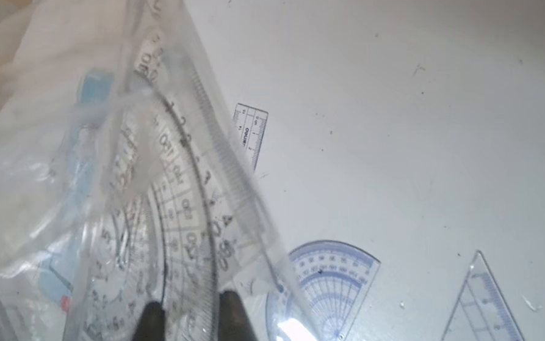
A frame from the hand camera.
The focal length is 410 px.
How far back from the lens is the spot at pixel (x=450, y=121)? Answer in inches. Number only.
8.9

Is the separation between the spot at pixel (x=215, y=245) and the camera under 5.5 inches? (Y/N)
N

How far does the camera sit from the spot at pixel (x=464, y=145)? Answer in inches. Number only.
8.8

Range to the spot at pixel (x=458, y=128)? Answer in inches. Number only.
8.8

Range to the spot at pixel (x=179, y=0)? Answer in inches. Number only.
12.3

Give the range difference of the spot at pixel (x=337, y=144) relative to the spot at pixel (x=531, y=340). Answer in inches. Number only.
1.5

